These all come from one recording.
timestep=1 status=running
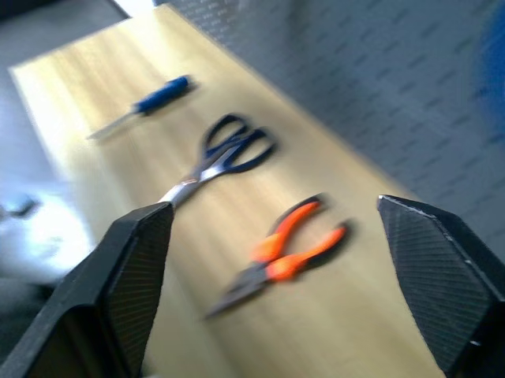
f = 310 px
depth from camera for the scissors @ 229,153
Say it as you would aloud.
Fourteen inches
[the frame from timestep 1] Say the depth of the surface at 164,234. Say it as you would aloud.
Four inches
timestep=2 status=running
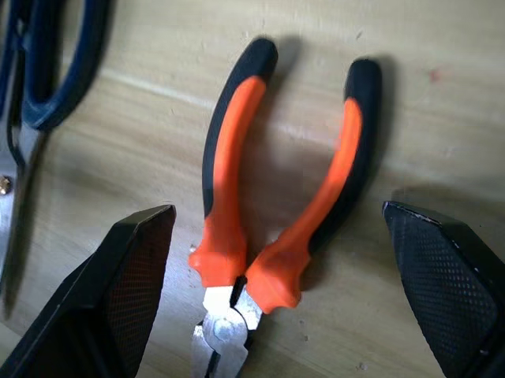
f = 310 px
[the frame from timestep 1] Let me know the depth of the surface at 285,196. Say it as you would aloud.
Thirteen inches
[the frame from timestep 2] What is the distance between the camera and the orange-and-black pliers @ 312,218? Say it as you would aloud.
Four inches
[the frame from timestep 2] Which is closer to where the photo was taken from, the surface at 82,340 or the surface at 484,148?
The surface at 82,340
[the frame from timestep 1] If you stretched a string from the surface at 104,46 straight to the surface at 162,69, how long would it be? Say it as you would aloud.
Five inches
